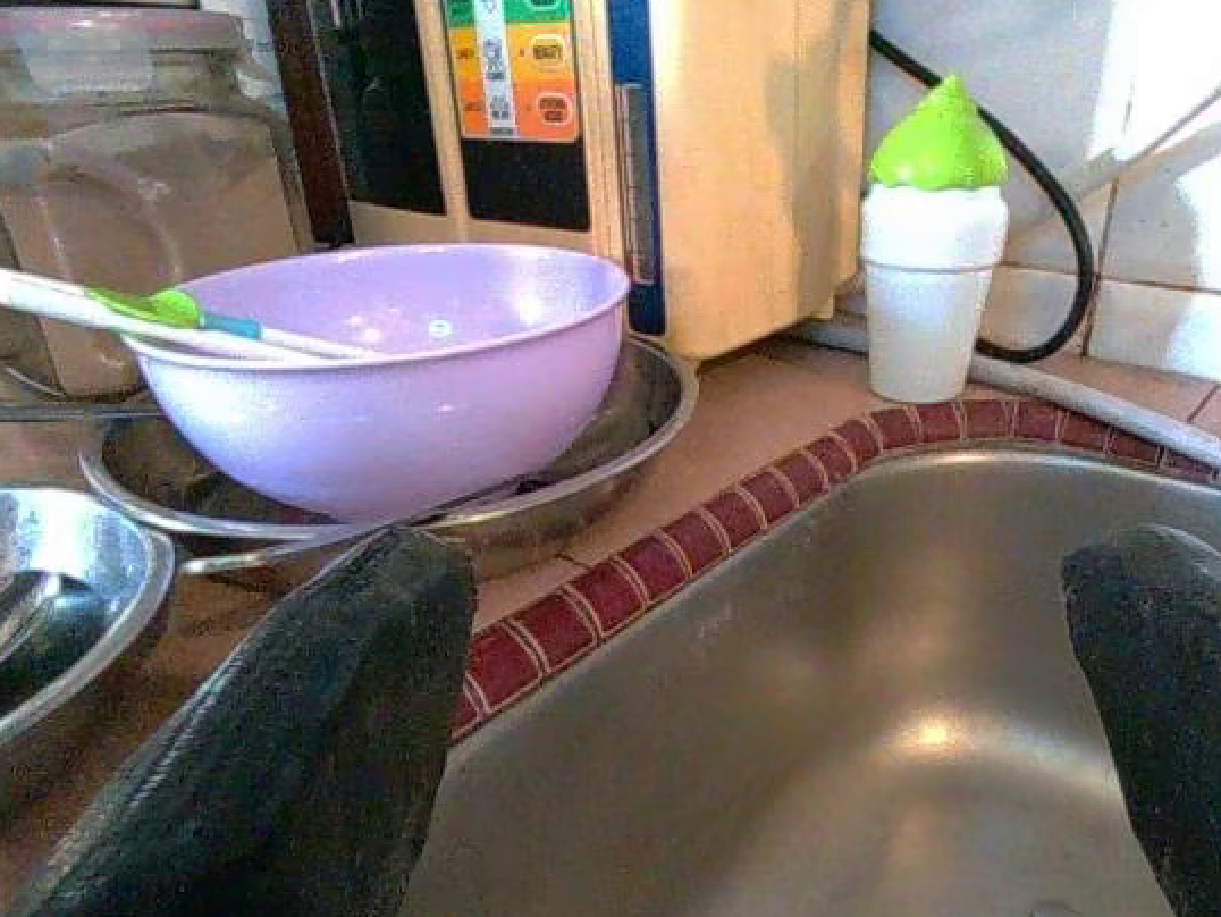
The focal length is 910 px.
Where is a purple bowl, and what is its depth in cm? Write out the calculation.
Location: (461, 409)
Opposite edges: (170, 412), (619, 348)
Size in the image = √((619 - 170)² + (412 - 348)²) = 454 px
Real size ≈ 12.0 cm
Distance from the camera = focal length × real size / size in the image = 910 × 12.0 / 454 = 24.1 cm
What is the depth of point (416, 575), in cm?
8.2
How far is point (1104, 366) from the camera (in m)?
0.387
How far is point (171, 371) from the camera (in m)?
0.228
